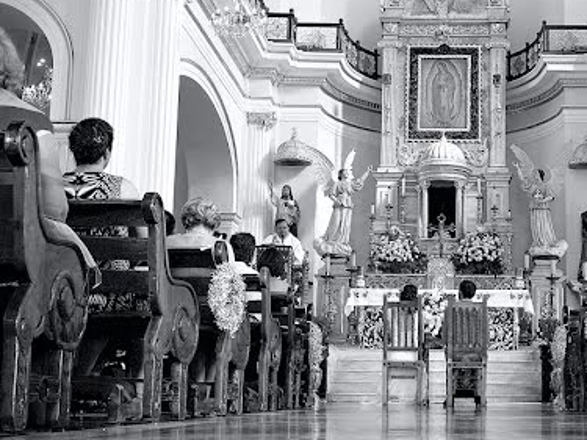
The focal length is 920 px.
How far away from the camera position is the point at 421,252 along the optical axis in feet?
49.5

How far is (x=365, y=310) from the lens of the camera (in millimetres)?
13086

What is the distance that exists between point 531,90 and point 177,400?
1330cm

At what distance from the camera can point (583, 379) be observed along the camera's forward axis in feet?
21.7

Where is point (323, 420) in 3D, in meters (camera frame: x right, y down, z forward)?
(0.13, 0.87, 4.03)

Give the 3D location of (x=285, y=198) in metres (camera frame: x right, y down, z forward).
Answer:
(-0.10, -0.33, 14.58)

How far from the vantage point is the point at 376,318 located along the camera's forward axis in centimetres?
1298

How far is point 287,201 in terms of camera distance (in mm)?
14543

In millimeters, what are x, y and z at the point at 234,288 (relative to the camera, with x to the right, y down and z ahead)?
(-295, 355, 4842)

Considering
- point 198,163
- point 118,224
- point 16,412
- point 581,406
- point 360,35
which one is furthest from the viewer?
point 360,35

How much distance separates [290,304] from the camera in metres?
7.01

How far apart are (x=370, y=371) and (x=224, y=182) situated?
497 cm

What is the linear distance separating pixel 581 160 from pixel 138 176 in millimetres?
8196

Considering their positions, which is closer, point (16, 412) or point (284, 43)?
point (16, 412)

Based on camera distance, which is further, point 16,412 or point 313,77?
point 313,77

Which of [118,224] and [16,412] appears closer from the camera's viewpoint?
[16,412]

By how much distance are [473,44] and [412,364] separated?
986 centimetres

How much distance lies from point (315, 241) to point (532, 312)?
383cm

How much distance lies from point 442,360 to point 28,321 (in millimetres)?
7293

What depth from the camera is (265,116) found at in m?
15.3

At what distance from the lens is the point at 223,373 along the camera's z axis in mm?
5054

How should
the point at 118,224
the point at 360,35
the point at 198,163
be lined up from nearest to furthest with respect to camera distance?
the point at 118,224 < the point at 198,163 < the point at 360,35

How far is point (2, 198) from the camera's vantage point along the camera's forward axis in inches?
118
